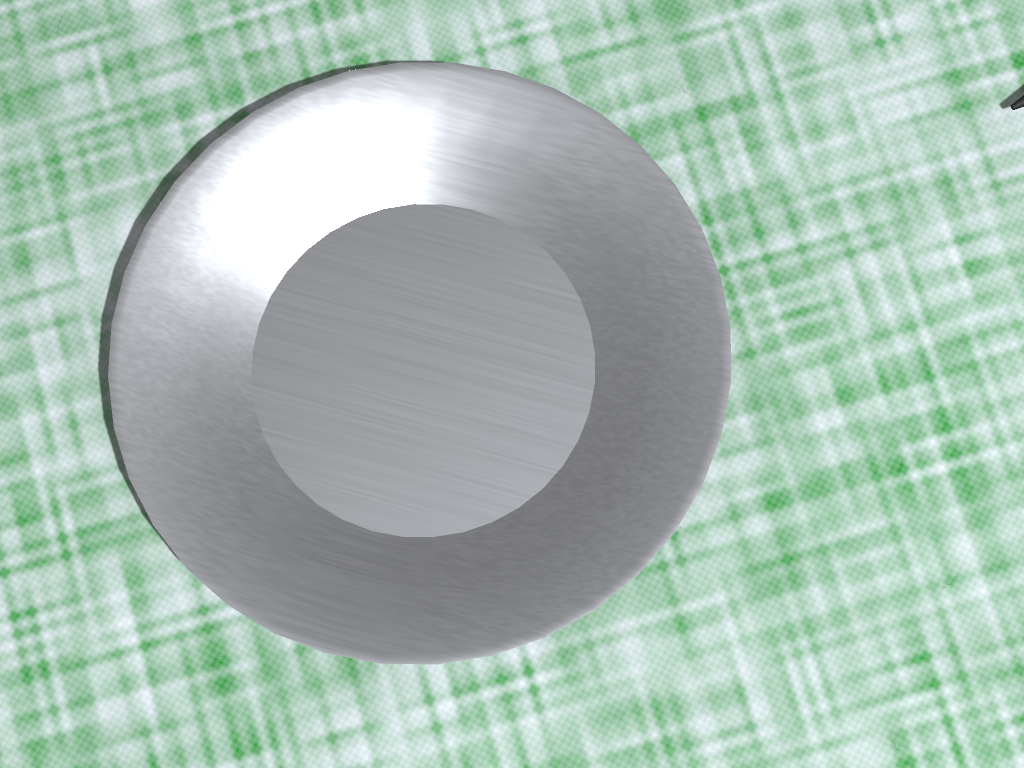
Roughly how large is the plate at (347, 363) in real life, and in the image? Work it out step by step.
Physical size ≈ 17.8 cm
Edges: (109, 363), (730, 363)
Size in the image = 730 − 109 = 621 px
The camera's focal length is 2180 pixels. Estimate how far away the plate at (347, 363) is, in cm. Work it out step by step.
Distance from the camera = focal length × physical size / size in the image = 2180 × 17.8 / 621 = 62.5 cm
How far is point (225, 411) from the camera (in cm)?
63.6
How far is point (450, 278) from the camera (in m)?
0.647
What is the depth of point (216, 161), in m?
0.643
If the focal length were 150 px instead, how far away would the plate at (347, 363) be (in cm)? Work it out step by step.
Distance from the camera = focal length × physical size / size in the image = 150 × 17.8 / 621 = 4.3 cm
